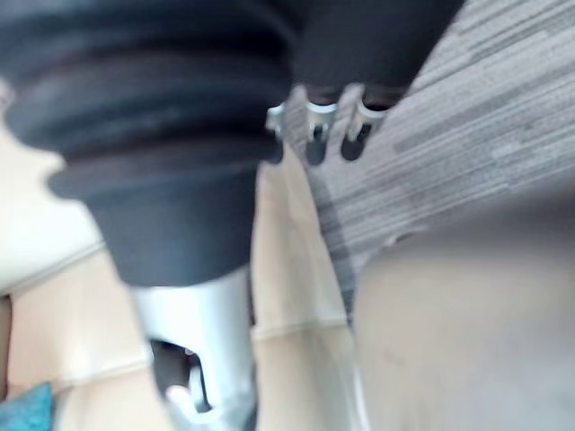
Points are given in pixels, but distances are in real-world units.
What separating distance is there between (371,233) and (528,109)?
0.395 meters

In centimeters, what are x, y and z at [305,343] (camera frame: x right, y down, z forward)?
(3.2, 14.2, 32.7)

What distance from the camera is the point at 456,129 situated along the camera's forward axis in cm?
59.5

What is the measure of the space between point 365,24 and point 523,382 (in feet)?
0.397

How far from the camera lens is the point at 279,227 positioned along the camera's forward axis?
1.240ft

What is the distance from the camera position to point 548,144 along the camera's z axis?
51.1cm

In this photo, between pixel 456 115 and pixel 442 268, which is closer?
pixel 442 268

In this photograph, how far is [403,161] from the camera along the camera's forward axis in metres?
0.633

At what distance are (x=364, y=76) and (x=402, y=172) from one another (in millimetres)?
593

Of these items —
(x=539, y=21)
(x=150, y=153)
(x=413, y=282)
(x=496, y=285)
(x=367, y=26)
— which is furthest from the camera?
(x=539, y=21)

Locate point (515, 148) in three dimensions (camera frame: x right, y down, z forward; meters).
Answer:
(0.470, -0.154, 0.535)

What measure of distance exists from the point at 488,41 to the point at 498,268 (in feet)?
2.491

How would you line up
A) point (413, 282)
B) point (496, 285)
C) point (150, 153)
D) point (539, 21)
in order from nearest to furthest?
point (150, 153), point (496, 285), point (413, 282), point (539, 21)

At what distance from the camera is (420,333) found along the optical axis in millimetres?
116

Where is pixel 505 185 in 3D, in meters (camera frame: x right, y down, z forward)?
(0.444, -0.079, 0.529)

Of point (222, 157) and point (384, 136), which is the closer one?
point (222, 157)

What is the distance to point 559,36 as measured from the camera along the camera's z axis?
0.531 metres

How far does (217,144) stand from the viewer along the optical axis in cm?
4.5

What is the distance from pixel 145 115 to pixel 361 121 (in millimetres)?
138

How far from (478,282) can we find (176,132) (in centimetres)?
12.0

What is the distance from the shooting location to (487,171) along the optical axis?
55.0 cm

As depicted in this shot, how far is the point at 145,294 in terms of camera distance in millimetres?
53

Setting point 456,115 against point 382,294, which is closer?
point 382,294
